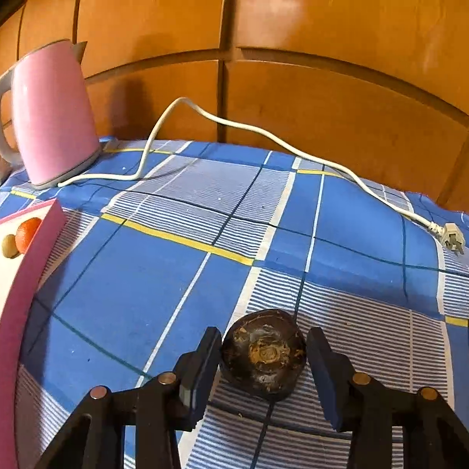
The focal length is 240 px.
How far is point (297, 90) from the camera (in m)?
0.264
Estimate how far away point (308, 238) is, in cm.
21.1
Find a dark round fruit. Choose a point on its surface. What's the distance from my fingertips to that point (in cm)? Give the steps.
Where the fingertips would meet: at (266, 334), depth ≈ 12.9 cm
Dark round fruit: at (263, 347), depth ≈ 11.6 cm
Ahead = object depth − fingertip depth = 11.6 − 12.9 = -1.3 cm
Right of the fingertips ≈ -0.2 cm
Down from the fingertips ≈ 0.3 cm
Total distance = √(ahead² + right² + down²) = √((-1.3)² + (-0.2)² + 0.3²) = 1.3 cm
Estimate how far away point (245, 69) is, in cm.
25.6
